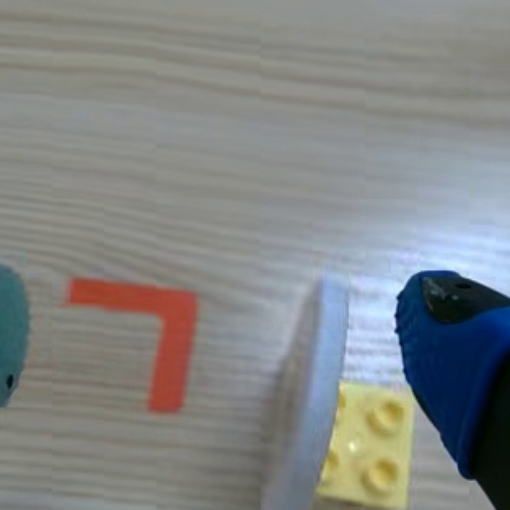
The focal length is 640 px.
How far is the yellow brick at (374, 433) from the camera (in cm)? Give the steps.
Actual size ≈ 3.3 cm
Endpoints: (360, 504), (384, 386)
Size in pixels = √((384 − 360)² + (504 − 386)²) = 120 px
Depth = focal length × actual size / size in pixels = 640 × 3.3 / 120 = 17.6 cm
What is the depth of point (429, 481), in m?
0.19
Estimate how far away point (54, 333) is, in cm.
20.1
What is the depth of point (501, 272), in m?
0.22
